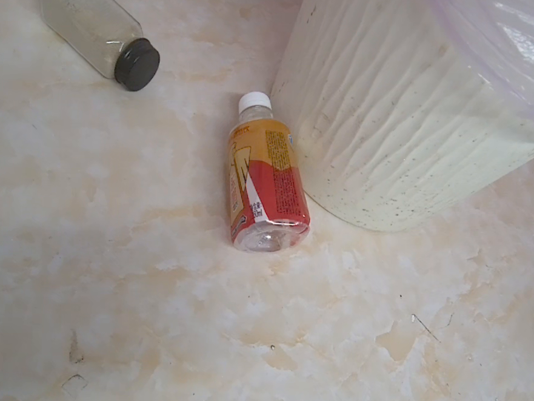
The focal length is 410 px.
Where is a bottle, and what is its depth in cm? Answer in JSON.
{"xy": [83, 14], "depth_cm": 33.9}
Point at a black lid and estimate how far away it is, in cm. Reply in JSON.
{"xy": [136, 67], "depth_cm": 34.5}
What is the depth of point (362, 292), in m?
0.362
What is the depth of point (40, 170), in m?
0.312
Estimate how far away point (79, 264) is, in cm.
29.4
